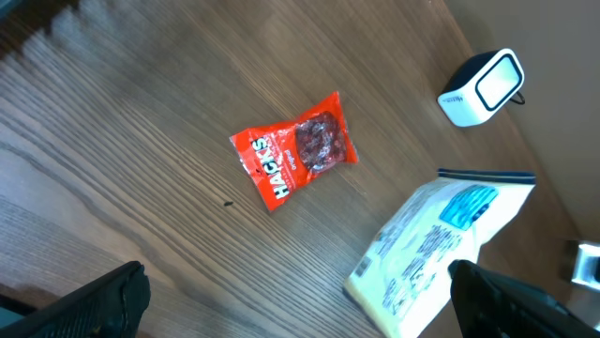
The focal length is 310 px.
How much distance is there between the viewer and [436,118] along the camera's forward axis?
57.0cm

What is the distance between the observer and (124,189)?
354 millimetres

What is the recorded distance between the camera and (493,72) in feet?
1.691

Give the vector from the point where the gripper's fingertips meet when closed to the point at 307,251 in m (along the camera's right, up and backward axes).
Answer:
(0.010, -0.092, -0.376)

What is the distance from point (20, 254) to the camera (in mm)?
318

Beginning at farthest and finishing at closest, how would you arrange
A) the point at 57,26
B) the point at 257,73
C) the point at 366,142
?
the point at 366,142, the point at 257,73, the point at 57,26

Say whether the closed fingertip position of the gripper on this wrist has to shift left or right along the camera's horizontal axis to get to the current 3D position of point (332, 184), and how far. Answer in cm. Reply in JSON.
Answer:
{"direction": "right", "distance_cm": 5.0}

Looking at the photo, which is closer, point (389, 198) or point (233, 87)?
point (233, 87)

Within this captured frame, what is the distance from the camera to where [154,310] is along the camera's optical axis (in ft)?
1.250

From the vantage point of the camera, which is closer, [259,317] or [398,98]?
[259,317]

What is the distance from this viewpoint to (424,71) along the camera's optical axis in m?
0.547

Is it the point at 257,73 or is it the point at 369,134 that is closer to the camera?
the point at 257,73

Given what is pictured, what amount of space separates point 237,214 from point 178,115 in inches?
5.91

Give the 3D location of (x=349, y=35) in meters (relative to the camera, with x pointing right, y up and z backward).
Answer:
(0.074, 0.209, -0.471)

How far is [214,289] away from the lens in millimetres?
412

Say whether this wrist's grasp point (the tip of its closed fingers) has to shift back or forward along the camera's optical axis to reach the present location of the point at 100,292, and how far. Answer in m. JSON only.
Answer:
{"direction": "back", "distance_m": 0.021}

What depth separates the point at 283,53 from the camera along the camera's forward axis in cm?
42.6

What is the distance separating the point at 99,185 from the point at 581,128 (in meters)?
0.848

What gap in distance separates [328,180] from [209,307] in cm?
24.7

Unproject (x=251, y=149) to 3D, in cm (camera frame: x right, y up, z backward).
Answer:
(-6.6, 2.7, -40.4)

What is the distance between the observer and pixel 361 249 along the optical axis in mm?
519

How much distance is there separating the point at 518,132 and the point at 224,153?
2.203 feet

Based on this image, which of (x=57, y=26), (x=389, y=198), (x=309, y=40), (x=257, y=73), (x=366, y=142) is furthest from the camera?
(x=389, y=198)

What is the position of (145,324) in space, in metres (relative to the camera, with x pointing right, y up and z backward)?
(-0.195, -0.194, -0.378)

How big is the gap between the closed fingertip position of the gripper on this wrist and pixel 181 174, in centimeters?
32.3

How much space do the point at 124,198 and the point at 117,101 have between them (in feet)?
0.366

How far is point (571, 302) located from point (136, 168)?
3.816ft
